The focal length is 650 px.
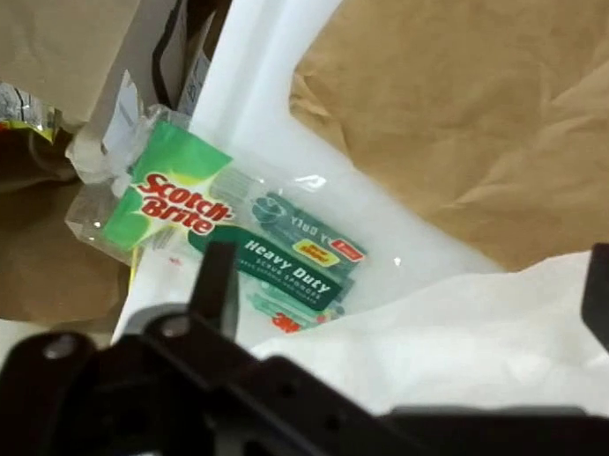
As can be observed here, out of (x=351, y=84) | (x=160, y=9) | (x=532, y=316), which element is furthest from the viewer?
(x=160, y=9)

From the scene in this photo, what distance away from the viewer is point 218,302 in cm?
12.8

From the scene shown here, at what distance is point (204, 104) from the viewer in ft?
0.957

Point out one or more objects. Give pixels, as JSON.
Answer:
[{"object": "green-and-clear plastic Scotch-Brite wrapper", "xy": [248, 231]}]

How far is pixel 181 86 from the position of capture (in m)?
0.608

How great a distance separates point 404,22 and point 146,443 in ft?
0.658

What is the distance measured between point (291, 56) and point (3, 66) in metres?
0.212

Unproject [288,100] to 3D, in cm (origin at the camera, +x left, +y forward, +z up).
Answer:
(0.7, 28.5, 5.7)

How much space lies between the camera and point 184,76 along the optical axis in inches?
24.48

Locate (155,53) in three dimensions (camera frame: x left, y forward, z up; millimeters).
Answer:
(124, 527, 145)

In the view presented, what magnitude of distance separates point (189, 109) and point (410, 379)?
39.6cm

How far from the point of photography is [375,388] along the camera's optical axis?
311mm

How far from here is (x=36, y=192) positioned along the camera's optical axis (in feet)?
2.107

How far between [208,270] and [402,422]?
59 mm

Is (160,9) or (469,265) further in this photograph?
(160,9)

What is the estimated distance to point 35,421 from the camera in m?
0.091

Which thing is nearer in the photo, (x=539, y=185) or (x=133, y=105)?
(x=539, y=185)

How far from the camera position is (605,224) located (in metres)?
0.289
